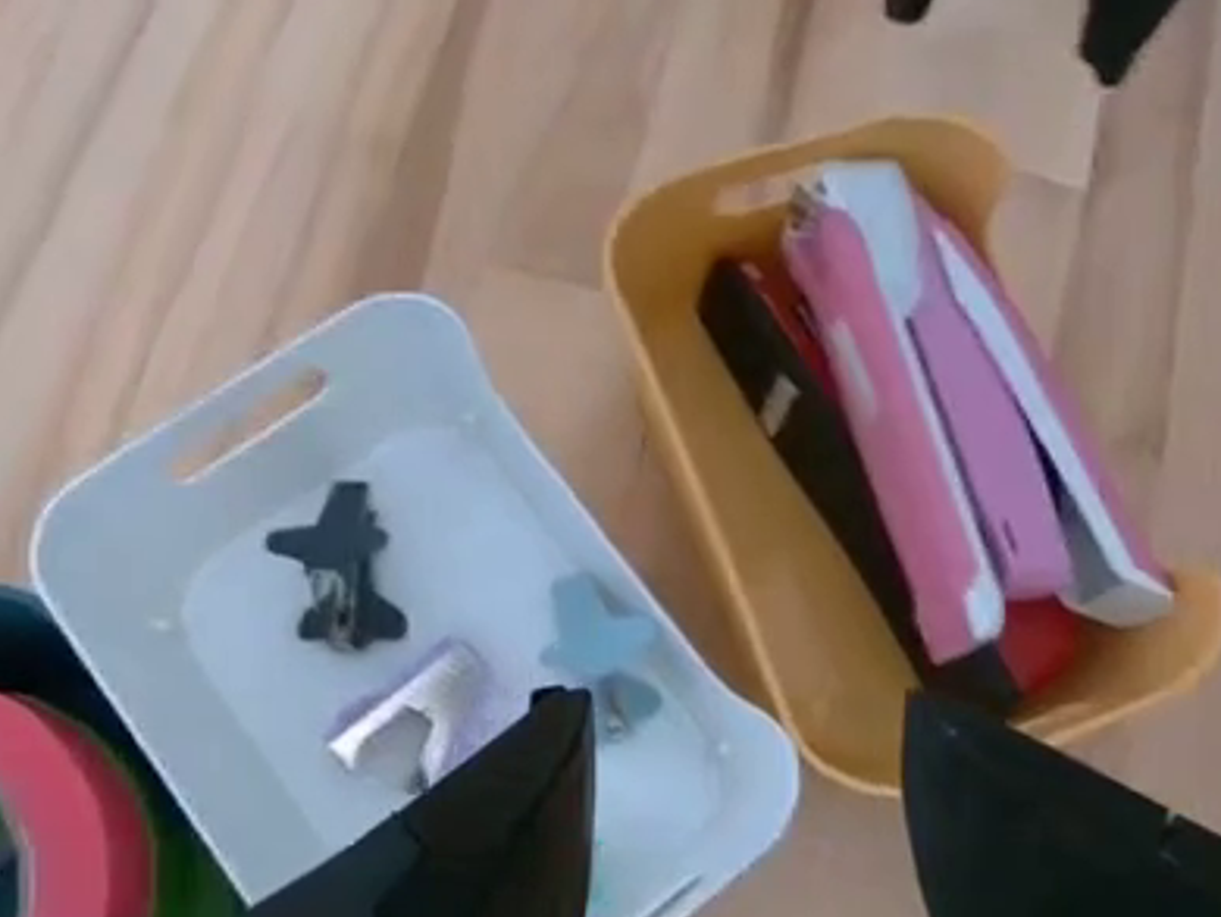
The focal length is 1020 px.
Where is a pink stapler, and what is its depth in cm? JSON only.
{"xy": [928, 405], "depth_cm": 30.9}
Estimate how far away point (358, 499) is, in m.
0.337
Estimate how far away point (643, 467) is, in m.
0.378
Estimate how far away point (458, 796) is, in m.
0.079
